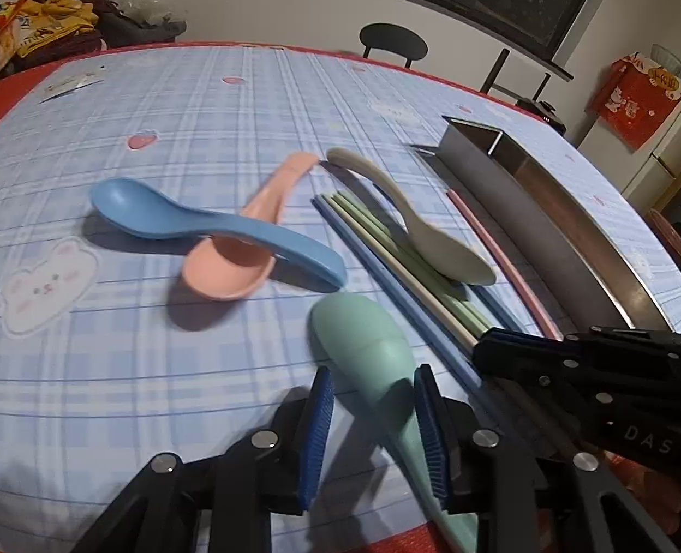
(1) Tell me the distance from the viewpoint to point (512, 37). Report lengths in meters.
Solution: 1.130
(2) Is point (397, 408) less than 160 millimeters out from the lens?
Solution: Yes
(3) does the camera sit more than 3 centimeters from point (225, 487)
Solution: Yes
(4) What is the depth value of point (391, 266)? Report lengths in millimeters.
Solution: 185
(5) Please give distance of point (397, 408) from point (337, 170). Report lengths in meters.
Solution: 0.177
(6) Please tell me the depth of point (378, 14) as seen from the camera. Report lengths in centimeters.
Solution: 100.2
